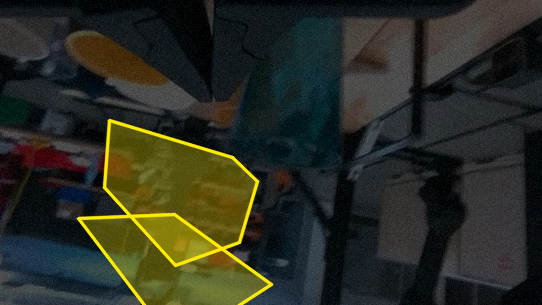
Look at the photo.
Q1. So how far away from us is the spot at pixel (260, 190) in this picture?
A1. Estimated at 2.47 m.

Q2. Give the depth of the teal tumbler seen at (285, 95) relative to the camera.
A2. Close to 0.24 m.

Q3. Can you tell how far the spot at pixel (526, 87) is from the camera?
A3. That's 2.08 m.

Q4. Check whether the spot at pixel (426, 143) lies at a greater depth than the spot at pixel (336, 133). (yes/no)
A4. Yes

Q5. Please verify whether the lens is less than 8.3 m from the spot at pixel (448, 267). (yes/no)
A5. Yes

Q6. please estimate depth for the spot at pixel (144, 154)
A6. 2.32 m from the camera.

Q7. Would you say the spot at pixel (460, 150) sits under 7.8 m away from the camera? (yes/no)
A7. Yes

